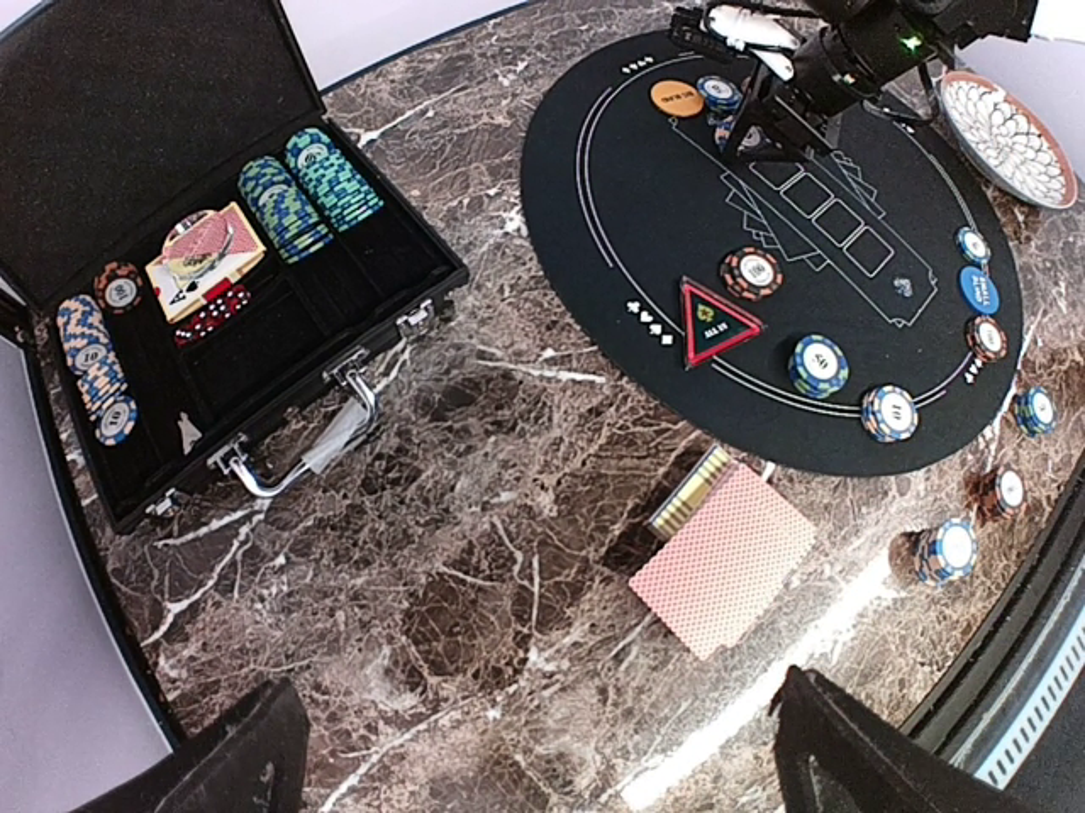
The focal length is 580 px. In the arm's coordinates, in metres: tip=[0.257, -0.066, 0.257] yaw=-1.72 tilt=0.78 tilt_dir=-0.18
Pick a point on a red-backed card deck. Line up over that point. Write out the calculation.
Red-backed card deck: pixel (724, 566)
Spot straight below the gripper: (527, 649)
Offset right in the image ≈ 0.110 m
Offset up in the image ≈ 0.042 m
Image right, in the arm's axes = (cos(yaw), sin(yaw)) = (cos(-1.72), sin(-1.72)) = (-0.149, -0.989)
Image up, in the arm's axes = (-sin(yaw), cos(yaw)) = (0.989, -0.149)
Move = offset right × image right + offset up × image up = 0.110 × (-0.149, -0.989) + 0.042 × (0.989, -0.149) = (0.025, -0.115) m
Target = tip + move = (0.257, -0.066) + (0.025, -0.115) = (0.282, -0.181) m
Length of the move = √(0.025² + (-0.115)²) = 0.118 m
Lined up already (within 0.02 m)? 0.118 ≥ 0.02, so no
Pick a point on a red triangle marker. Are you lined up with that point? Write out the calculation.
Red triangle marker: pixel (717, 326)
Spot straight below the gripper: (527, 649)
Offset right in the image ≈ 0.135 m
Offset up in the image ≈ 0.206 m
Image right, in the arm's axes = (cos(yaw), sin(yaw)) = (cos(-1.72), sin(-1.72)) = (-0.149, -0.989)
Image up, in the arm's axes = (-sin(yaw), cos(yaw)) = (0.989, -0.149)
Move = offset right × image right + offset up × image up = 0.135 × (-0.149, -0.989) + 0.206 × (0.989, -0.149) = (0.184, -0.164) m
Target = tip + move = (0.257, -0.066) + (0.184, -0.164) = (0.441, -0.230) m
Length of the move = √(0.184² + (-0.164)²) = 0.246 m
Lined up (within 0.02 m)? 0.246 ≥ 0.02, so no
